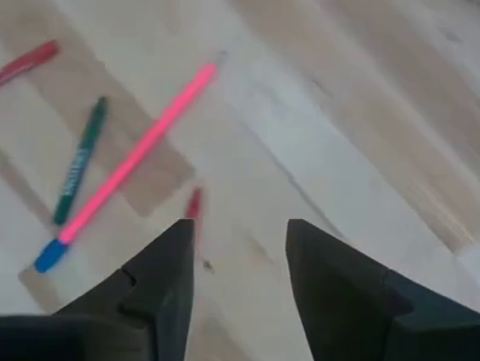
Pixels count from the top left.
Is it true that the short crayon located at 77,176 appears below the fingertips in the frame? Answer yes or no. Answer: No.
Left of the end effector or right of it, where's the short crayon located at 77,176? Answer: Easy: left.
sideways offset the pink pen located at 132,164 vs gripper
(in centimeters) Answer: Should be 5.6 cm to the left.
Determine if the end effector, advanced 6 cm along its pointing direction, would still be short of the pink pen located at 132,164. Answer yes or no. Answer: yes
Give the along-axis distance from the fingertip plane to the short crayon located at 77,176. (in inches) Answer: I'd say 5.6 in.
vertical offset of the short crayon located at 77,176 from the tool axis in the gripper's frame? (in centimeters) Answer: You'd move 4.1 cm down.
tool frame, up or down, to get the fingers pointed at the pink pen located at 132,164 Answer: It's down in the gripper's frame.
